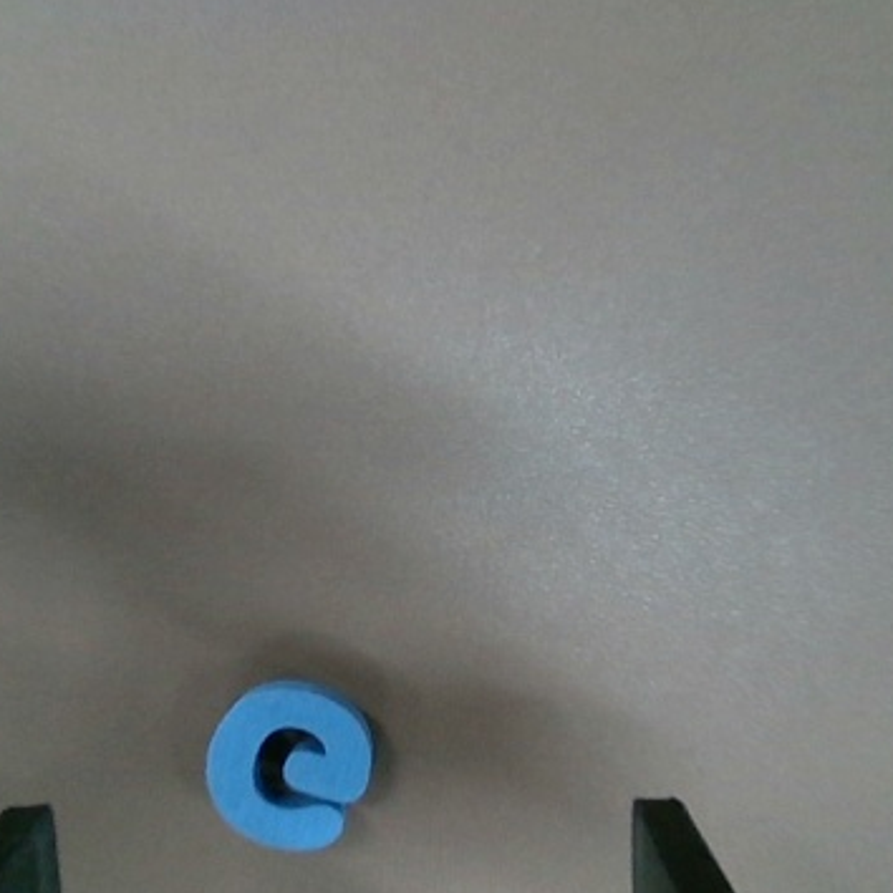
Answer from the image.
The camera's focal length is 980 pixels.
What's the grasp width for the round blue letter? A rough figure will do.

3 centimeters wide.

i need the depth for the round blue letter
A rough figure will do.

19 centimeters from the camera.

